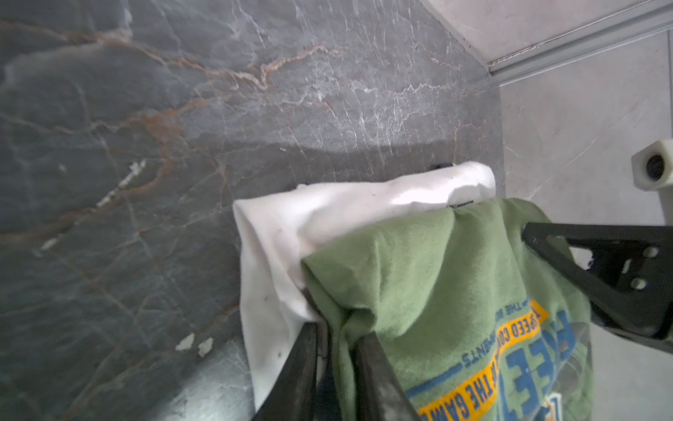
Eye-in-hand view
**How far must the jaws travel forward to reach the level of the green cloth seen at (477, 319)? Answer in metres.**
0.011

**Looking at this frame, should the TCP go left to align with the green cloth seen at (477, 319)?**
no

